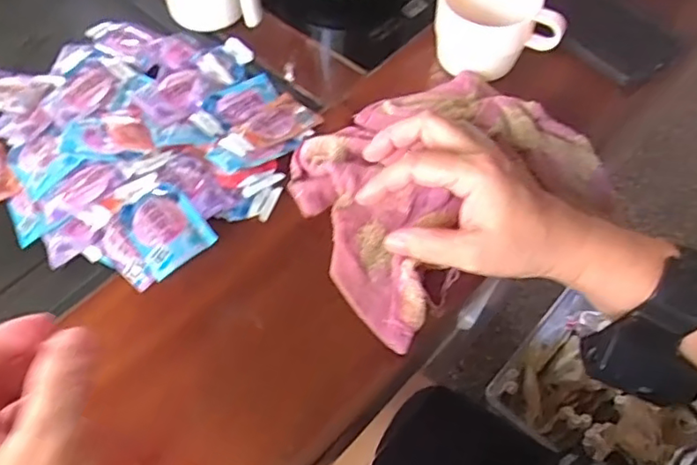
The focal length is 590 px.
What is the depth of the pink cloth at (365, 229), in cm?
42.4
